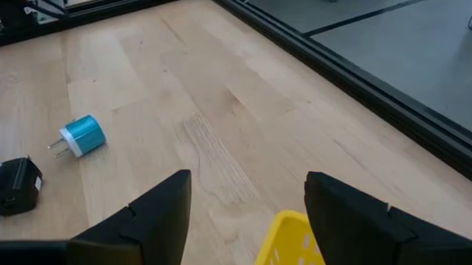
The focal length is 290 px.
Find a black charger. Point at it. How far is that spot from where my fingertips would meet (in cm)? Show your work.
Where the fingertips would meet: at (246, 182), depth ≈ 10.9 cm
Black charger: at (11, 197), depth ≈ 24.6 cm
Forward = object depth − fingertip depth = 24.6 − 10.9 = 13.7 cm
Right of the fingertips ≈ -18.5 cm
Down from the fingertips ≈ 3.6 cm
Distance = √(forward² + right² + down²) = √(13.7² + (-18.5)² + 3.6²) = 23.3 cm
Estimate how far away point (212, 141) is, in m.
0.303
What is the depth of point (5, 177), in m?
0.252
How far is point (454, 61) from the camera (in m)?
1.891
